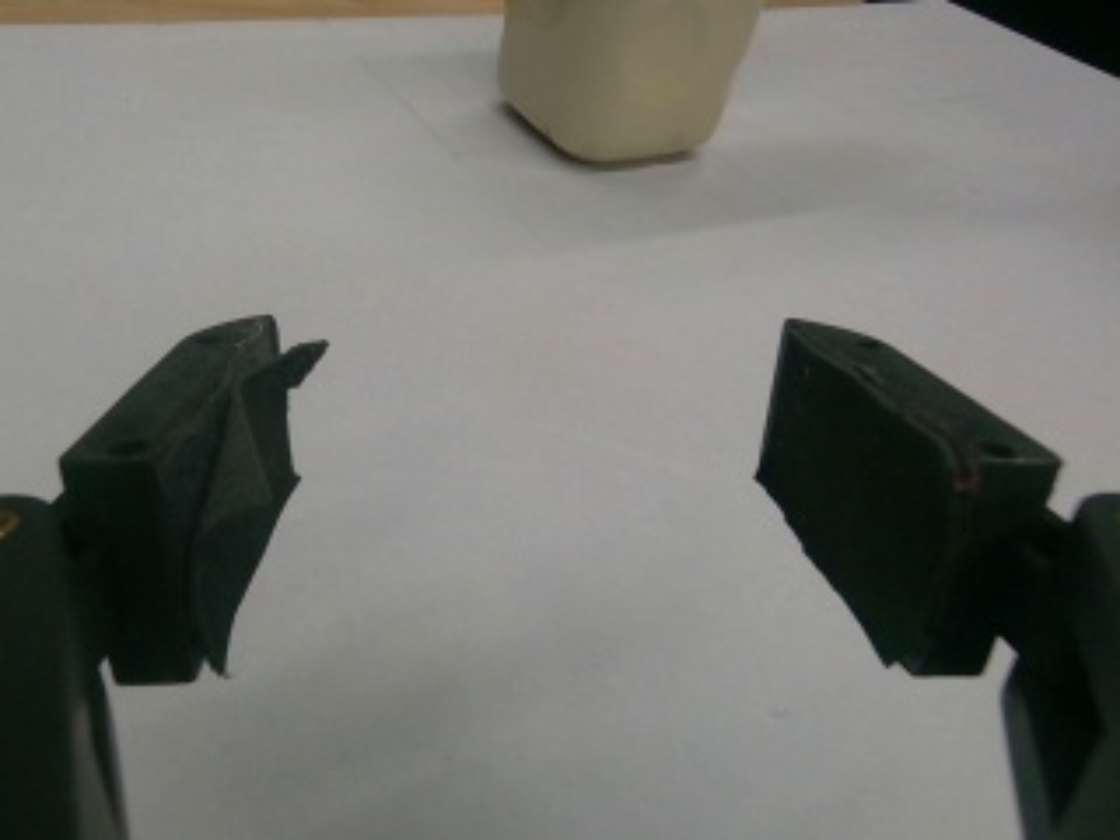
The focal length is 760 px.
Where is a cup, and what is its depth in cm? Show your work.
Location: (624, 82)
Opposite edges: (498, 82), (729, 82)
Apparent size = 729 - 498 = 231 px
Physical size ~ 9.5 cm
Distance from the camera = focal length * physical size / apparent size = 760 * 9.5 / 231 = 31.3 cm
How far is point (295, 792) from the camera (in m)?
0.13
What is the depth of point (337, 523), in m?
0.17
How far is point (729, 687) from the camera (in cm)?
15.7
